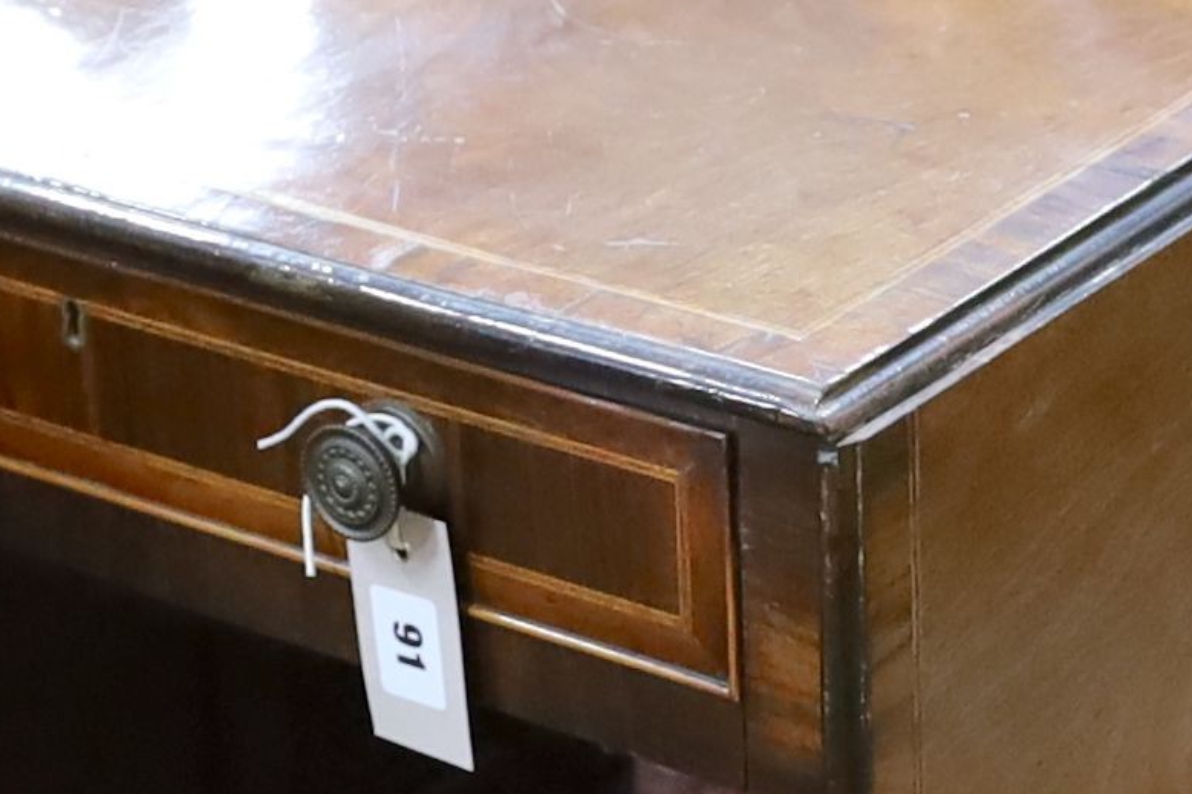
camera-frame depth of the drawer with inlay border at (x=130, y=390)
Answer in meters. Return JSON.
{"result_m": 2.003}
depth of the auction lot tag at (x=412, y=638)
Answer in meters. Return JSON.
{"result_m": 1.972}
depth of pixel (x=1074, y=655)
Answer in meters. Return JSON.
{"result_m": 1.954}
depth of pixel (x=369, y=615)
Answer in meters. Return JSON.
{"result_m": 1.976}
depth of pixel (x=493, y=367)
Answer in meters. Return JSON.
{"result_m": 1.906}
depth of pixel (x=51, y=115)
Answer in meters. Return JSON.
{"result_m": 2.012}
